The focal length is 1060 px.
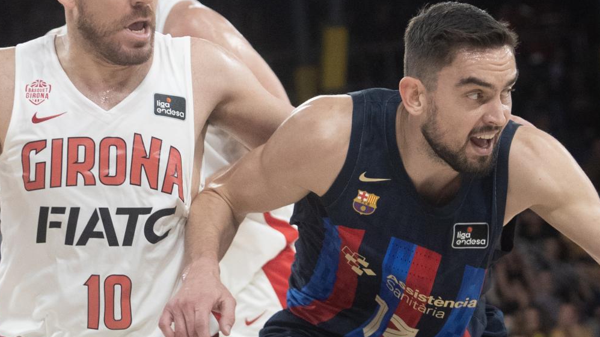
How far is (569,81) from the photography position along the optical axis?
16.1 metres

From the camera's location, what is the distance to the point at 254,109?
12.0 ft

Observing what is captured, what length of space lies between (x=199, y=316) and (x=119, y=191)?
0.57 m

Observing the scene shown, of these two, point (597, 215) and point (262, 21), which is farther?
point (262, 21)

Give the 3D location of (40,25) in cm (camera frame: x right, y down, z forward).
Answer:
(-387, -213, 1564)

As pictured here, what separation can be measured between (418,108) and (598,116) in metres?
13.4

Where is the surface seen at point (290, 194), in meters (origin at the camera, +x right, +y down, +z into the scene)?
(-0.03, 0.09, 3.44)

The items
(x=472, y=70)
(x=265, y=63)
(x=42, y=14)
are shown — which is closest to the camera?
(x=472, y=70)

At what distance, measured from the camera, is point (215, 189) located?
3528mm

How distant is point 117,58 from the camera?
133 inches

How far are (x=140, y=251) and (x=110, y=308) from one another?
20 cm

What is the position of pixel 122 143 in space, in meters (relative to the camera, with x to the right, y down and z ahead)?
(-0.56, -0.08, 3.35)

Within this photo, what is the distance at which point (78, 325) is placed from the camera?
325cm

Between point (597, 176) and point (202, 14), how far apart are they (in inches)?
433

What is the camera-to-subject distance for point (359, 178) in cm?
335

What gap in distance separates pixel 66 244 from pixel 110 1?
31.0 inches

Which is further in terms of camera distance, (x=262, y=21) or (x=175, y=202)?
(x=262, y=21)

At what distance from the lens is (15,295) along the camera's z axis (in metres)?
3.34

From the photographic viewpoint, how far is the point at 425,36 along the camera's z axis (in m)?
3.32

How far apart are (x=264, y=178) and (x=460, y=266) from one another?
69cm

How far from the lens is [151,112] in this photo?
3.43 metres

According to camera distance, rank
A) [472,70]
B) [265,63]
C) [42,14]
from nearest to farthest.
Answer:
[472,70], [265,63], [42,14]

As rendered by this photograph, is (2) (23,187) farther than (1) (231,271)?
No
